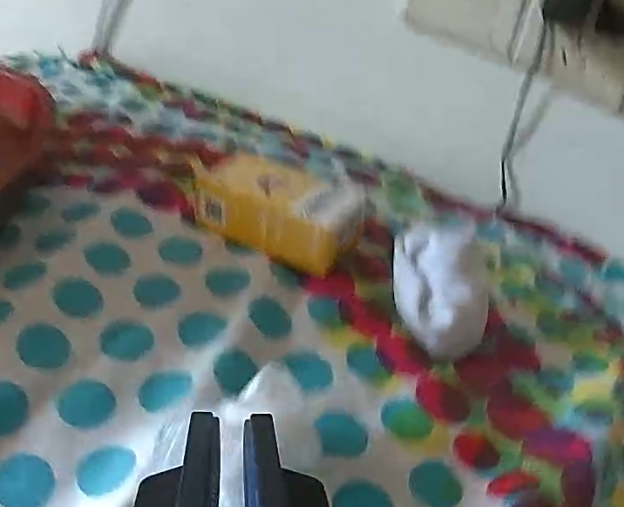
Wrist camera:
Input: Tell me how far it is between the surface at (99,89) and the surface at (510,274).
Output: 0.385 m
Input: Compare the depth of the surface at (566,48) and the surface at (182,130). Which is farther?
Output: the surface at (182,130)
Input: Which one is less deep in the scene, the surface at (274,127) or the surface at (308,404)?
Output: the surface at (308,404)
Input: Estimate depth: the surface at (83,180).
Output: 0.327 m
Input: Tell me how far it is between the surface at (83,180) and the surface at (308,404).
Output: 0.214 m
Input: the camera and the surface at (99,89) less than 0.2 m apart?
Output: no
